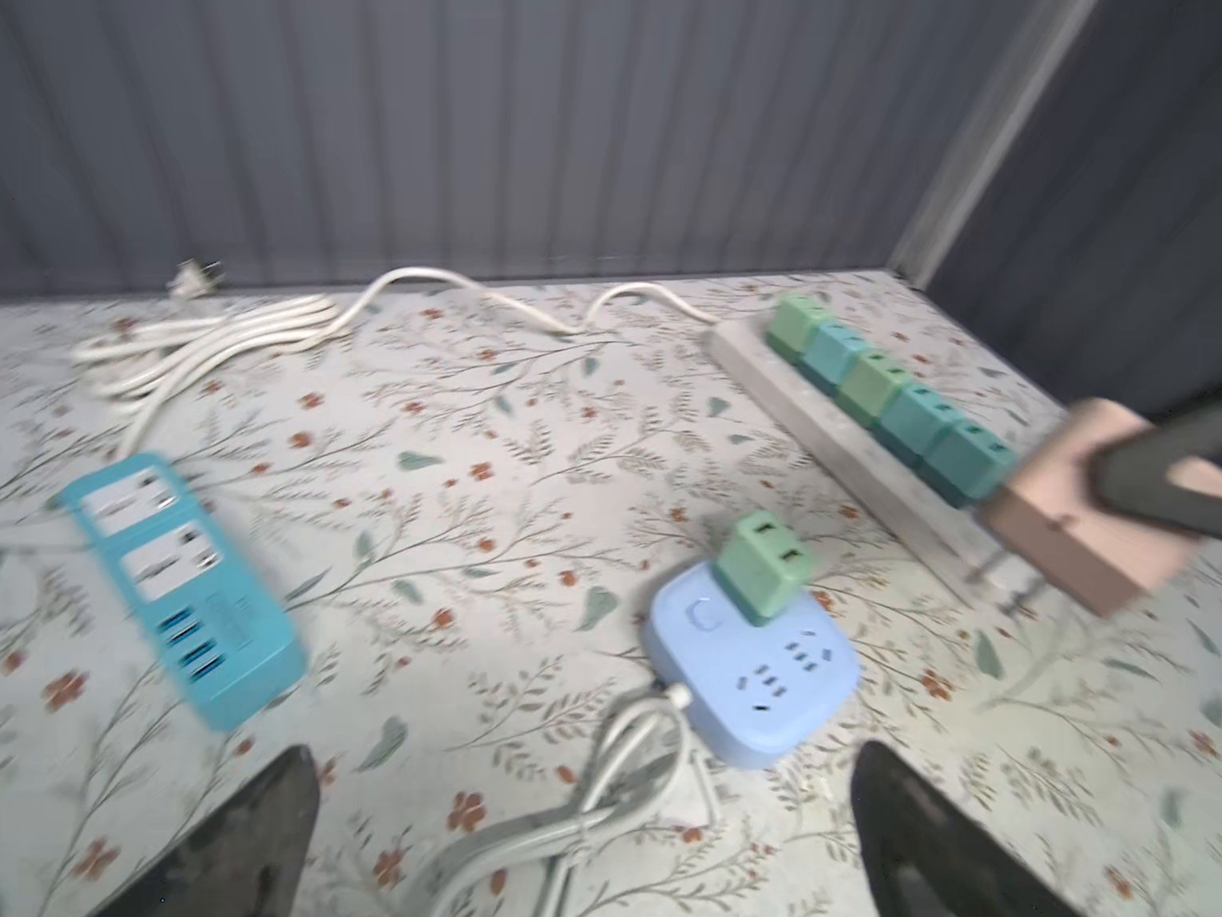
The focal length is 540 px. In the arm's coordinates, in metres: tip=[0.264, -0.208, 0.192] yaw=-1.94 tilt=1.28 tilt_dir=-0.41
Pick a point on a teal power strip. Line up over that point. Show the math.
Teal power strip: at (222, 635)
Spot straight below the gripper: below the image
Error right in the image ≈ -0.147 m
Error up in the image ≈ 0.101 m
Image right, in the arm's axes = (cos(yaw), sin(yaw)) = (cos(-1.94), sin(-1.94)) = (-0.361, -0.933)
Image up, in the arm's axes = (-sin(yaw), cos(yaw)) = (0.933, -0.361)
Move = error right × image right + error up × image up = -0.147 × (-0.361, -0.933) + 0.101 × (0.933, -0.361) = (0.147, 0.101) m
Target = tip + move = (0.264, -0.208) + (0.147, 0.101) = (0.411, -0.107) m
Length of the move = √(0.147² + 0.101²) = 0.178 m
Lined up before moving (within 0.02 m)? 0.178 ≥ 0.02, so no
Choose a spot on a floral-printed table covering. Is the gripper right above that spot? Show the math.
Floral-printed table covering: at (462, 478)
Spot straight below the gripper: below the image
Error right in the image ≈ -0.057 m
Error up in the image ≈ 0.237 m
Image right, in the arm's axes = (cos(yaw), sin(yaw)) = (cos(-1.94), sin(-1.94)) = (-0.361, -0.933)
Image up, in the arm's axes = (-sin(yaw), cos(yaw)) = (0.933, -0.361)
Move = error right × image right + error up × image up = -0.057 × (-0.361, -0.933) + 0.237 × (0.933, -0.361) = (0.242, -0.032) m
Target = tip + move = (0.264, -0.208) + (0.242, -0.032) = (0.506, -0.240) m
Length of the move = √(0.242² + (-0.032)²) = 0.244 m
Lined up (within 0.02 m)? 0.244 ≥ 0.02, so no
